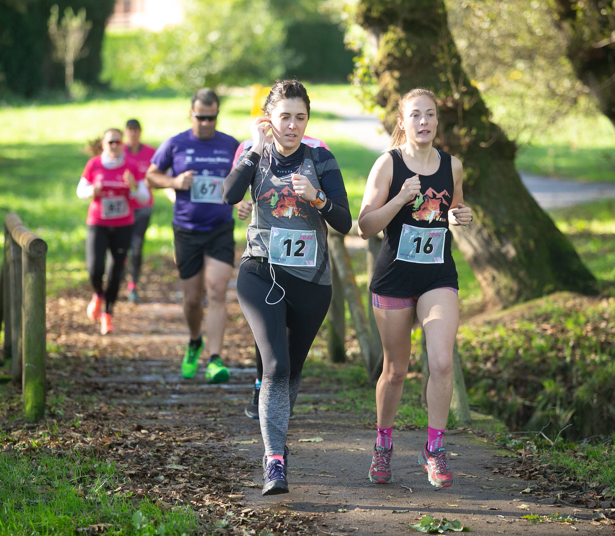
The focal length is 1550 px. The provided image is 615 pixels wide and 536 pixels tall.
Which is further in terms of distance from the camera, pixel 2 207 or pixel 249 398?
pixel 2 207

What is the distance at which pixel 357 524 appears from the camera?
24.2ft

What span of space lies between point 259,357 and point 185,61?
53.1m

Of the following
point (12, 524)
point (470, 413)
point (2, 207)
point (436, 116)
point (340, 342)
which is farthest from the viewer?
point (2, 207)

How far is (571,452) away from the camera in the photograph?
9789mm

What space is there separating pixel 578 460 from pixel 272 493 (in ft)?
7.71

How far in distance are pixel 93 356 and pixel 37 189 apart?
83.2 ft

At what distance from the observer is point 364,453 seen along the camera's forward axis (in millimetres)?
9758

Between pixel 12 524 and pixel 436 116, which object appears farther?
pixel 436 116

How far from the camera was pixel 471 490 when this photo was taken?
8359 mm

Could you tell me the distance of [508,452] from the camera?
9.71 metres

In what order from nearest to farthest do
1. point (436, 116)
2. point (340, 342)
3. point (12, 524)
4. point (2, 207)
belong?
point (12, 524)
point (436, 116)
point (340, 342)
point (2, 207)

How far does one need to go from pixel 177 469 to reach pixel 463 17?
16865 mm

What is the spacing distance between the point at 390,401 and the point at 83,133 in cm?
5347

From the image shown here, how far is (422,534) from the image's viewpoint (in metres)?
7.17

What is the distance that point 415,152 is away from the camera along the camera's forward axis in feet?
28.3

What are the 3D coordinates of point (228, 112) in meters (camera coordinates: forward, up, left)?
(72.87, 7.31, 3.74)

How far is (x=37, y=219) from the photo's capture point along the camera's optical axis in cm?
3287

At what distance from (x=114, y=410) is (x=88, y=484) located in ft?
12.1

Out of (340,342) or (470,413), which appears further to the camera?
(340,342)

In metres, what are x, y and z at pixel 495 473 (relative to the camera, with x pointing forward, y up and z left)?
(8.93, -1.18, -1.08)

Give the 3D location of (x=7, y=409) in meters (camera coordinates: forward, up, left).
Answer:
(11.16, -1.02, 2.17)

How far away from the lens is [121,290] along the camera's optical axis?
2294 cm
